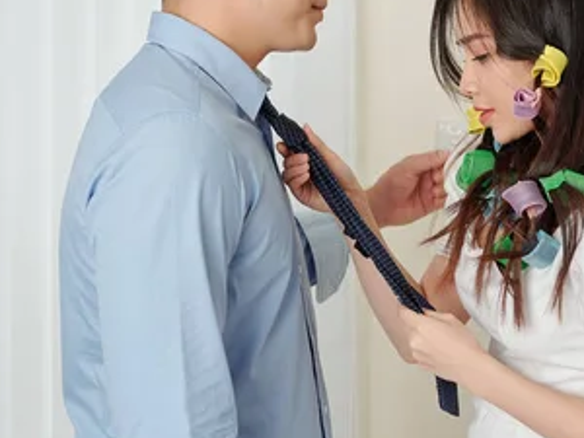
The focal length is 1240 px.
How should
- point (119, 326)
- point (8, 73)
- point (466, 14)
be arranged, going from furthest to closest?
1. point (8, 73)
2. point (466, 14)
3. point (119, 326)

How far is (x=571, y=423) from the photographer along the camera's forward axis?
5.17 ft

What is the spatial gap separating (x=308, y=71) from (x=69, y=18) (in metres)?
0.51

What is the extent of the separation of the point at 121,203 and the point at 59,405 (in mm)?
1207

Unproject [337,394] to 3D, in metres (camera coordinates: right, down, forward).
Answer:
(0.10, 0.37, 2.68)

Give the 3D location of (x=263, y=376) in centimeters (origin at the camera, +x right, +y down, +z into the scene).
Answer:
(-4, 19, 154)

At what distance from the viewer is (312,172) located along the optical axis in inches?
73.5

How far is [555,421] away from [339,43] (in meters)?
1.24

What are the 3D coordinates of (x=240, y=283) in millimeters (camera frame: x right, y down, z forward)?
(-63, 78, 1504)

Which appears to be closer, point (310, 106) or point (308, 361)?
point (308, 361)

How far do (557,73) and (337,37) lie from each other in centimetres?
103

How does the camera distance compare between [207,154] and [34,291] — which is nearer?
[207,154]

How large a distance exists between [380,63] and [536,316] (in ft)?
3.70

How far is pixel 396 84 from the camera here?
2.71 meters

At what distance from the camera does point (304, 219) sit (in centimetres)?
210

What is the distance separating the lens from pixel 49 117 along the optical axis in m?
2.49

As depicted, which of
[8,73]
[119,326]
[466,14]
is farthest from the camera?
[8,73]

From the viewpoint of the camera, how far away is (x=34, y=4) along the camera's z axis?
97.0 inches

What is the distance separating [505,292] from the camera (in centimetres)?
170

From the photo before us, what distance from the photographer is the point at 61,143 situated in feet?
8.16

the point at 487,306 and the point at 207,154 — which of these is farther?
the point at 487,306

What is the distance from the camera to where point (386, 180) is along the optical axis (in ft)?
7.21

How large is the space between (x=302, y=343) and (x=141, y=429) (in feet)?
0.86
